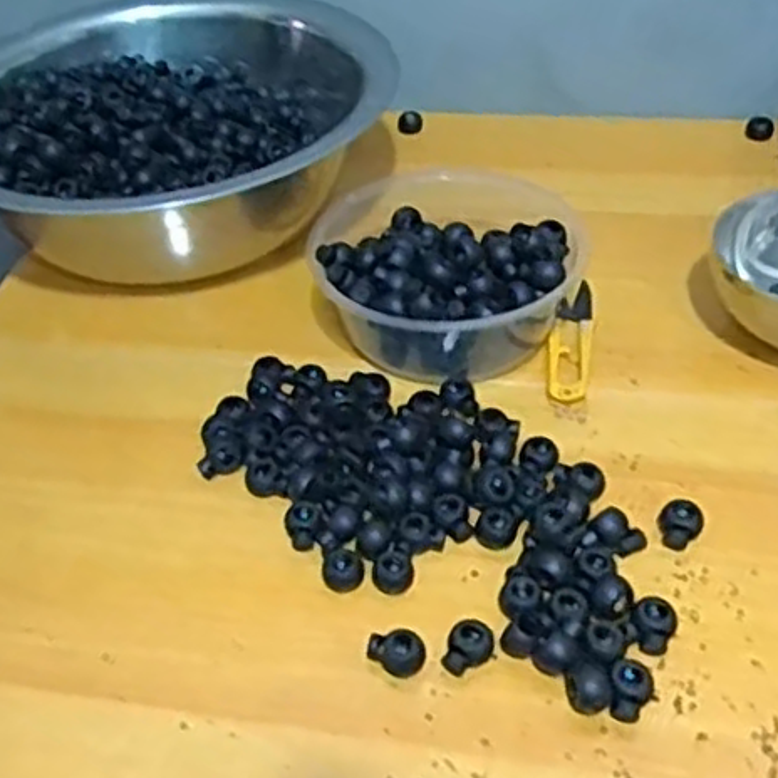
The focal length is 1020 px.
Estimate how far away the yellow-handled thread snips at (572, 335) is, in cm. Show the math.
Edge pixels: (582, 280), (571, 405)
Real size ≈ 6.7 cm
Size in the image = √((582 − 571)² + (405 − 280)²) = 125 px
Distance = focal length × real size ÷ size in the image = 1020 × 6.7 ÷ 125 = 54.7 cm
